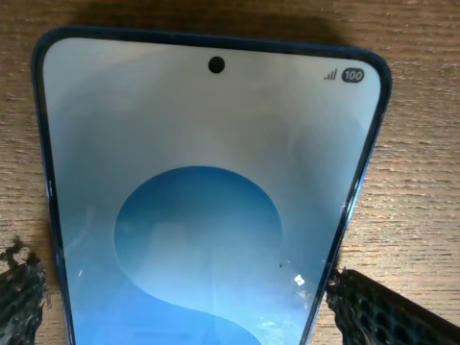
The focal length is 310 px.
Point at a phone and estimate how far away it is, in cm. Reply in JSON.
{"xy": [209, 131], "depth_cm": 7.0}
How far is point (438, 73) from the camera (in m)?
0.075
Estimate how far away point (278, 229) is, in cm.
8.2
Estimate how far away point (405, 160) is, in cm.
8.5
